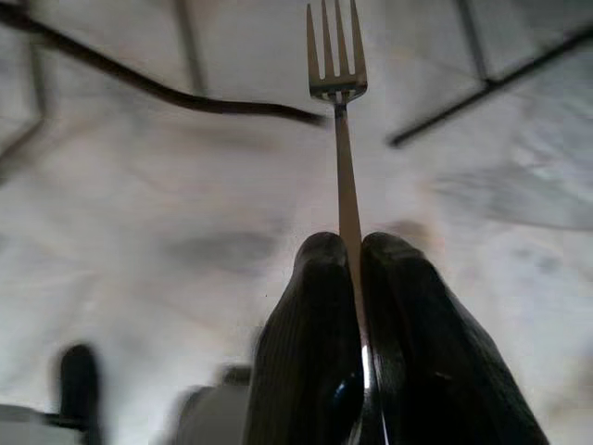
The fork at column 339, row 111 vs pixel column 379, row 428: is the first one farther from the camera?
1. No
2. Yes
2
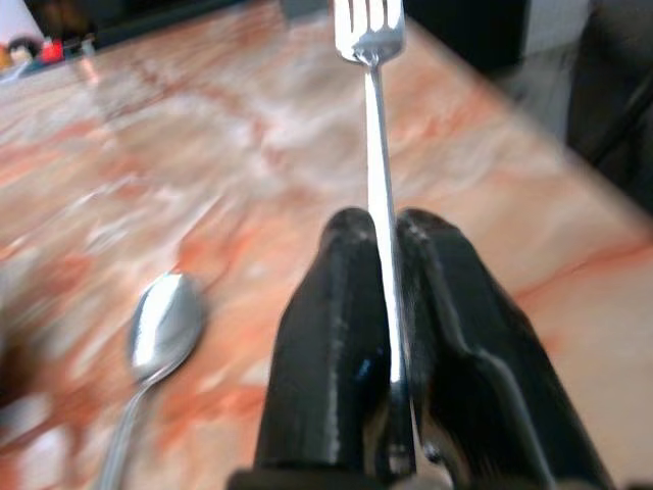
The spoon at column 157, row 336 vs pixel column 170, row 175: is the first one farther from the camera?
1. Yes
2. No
2
